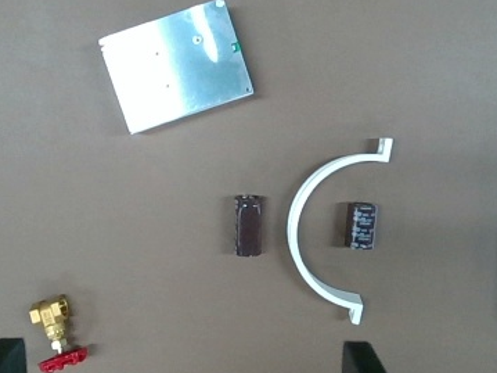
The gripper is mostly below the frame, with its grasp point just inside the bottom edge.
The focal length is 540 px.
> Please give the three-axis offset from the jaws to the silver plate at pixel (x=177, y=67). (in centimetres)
Relative to the jaws and in their own frame, the silver plate is 2.9 centimeters left, 12.7 centimeters up and 37.6 centimeters forward.
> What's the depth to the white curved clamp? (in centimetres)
The white curved clamp lies at roughly 56.4 centimeters from the camera.
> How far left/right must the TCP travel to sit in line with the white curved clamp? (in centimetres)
Lining my fingers up with the white curved clamp takes a sideways move of 14.0 centimeters right.
